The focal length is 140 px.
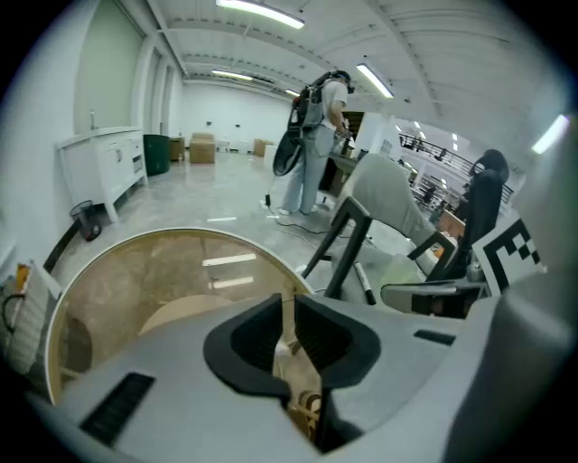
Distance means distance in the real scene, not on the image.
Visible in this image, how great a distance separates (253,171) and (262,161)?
5.017 ft

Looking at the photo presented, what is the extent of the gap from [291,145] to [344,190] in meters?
0.886

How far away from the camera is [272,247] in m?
1.031

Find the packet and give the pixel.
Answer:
[284,348]

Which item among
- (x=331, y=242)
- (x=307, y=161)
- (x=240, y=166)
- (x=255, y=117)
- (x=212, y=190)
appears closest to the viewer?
(x=331, y=242)

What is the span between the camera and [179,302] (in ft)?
1.205

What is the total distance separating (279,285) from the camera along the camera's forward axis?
0.317m

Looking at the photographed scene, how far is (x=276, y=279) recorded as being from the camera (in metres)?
0.324

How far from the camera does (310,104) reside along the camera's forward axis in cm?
84.3

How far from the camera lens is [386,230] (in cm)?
194.0

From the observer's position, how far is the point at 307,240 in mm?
1200

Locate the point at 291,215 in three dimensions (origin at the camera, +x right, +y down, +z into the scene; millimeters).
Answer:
(40, -154, 1515)

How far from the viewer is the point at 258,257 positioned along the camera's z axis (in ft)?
1.160

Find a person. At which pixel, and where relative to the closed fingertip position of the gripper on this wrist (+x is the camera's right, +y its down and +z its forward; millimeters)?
[316, 137], offset (235, -830, 900)

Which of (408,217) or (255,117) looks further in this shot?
(255,117)

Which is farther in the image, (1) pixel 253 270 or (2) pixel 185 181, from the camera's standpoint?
(2) pixel 185 181

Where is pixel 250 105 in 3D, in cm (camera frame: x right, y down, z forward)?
(-137.6, -462.2, 396.3)

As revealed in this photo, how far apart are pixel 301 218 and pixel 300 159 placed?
62.3 centimetres

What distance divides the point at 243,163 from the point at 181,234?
3547 millimetres
